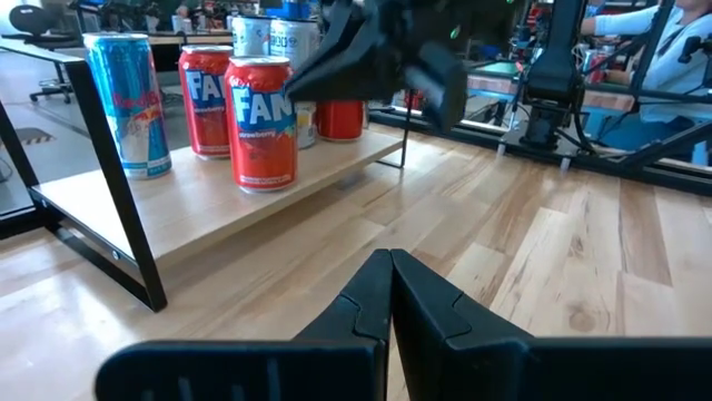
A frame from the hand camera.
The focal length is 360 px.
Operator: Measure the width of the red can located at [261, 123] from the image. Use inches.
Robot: roughly 2.4in
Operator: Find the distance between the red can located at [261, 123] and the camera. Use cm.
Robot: 32.9cm.
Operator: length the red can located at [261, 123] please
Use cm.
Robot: It measures roughly 12.3cm.
